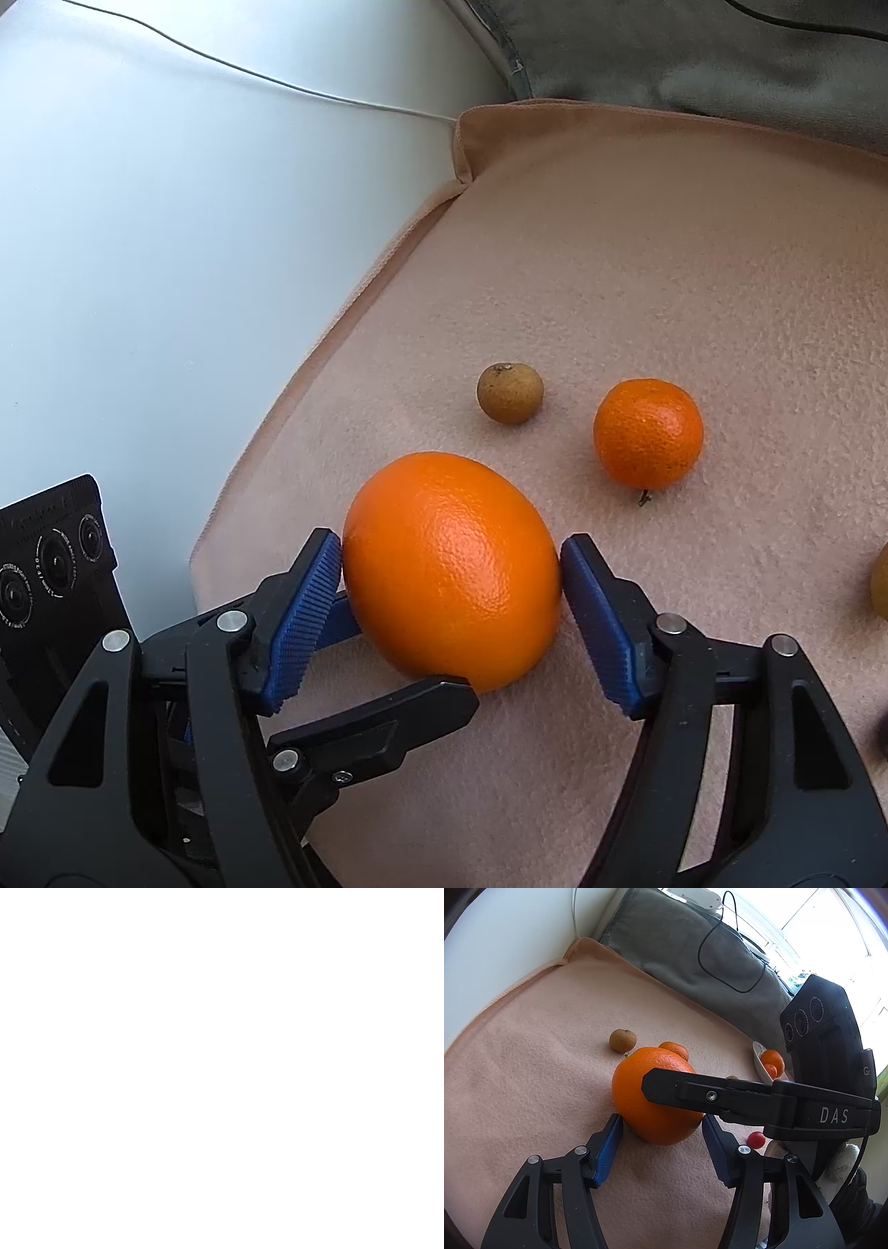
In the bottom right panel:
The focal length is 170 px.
Work out whether the grey cushion located at [679, 952] or the surface at [724, 1139] is the more distant one.

The grey cushion located at [679, 952].

Work out whether the red cherry tomato located at [755, 1139] or the white dish located at [760, 1066] is the more distant one.

The white dish.

Work out whether the surface at [716, 1204] or the surface at [787, 956] is the more distant one.

The surface at [787, 956].

Work out whether the surface at [771, 1006] or the surface at [592, 1094] is the more distant one.

The surface at [771, 1006].

